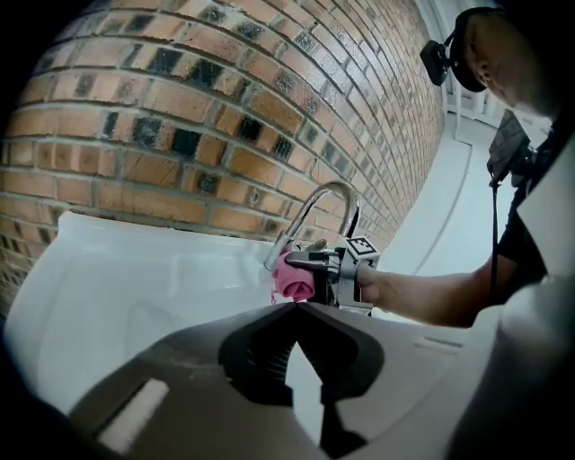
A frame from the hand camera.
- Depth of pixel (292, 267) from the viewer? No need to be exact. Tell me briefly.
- About 27 cm from the camera.
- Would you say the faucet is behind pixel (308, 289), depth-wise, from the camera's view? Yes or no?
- no
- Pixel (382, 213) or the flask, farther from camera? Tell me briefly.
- No flask in view, so I can't say.
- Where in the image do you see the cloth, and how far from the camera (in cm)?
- (292, 277), 25 cm
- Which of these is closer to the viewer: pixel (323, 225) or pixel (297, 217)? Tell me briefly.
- The closer one is pixel (297, 217).
